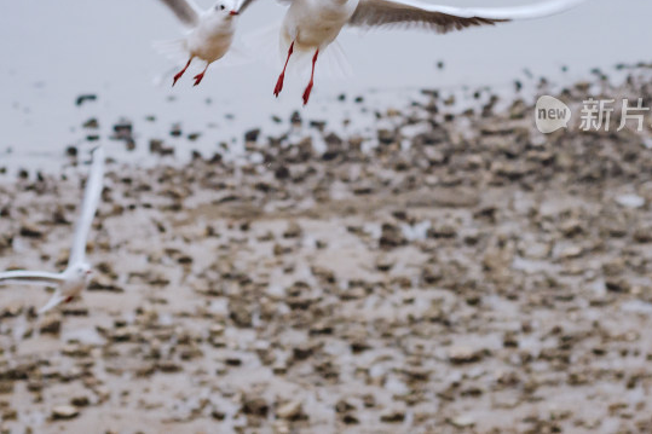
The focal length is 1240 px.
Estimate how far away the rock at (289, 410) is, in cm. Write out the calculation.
Opposite edges: (275, 415), (307, 415)
Actual size ≈ 34.0 cm
Size in pixels = 307 - 275 = 32 px
Distance = focal length · actual size / size in pixels = 1240 · 34.0 / 32 = 1317.5 cm
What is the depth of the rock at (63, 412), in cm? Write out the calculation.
Opposite edges: (50, 413), (79, 412)
Actual size ≈ 31.0 cm
Size in pixels = √((79 - 50)² + (413 - 412)²) = 29 px
Distance = focal length · actual size / size in pixels = 1240 · 31.0 / 29 = 1325.5 cm
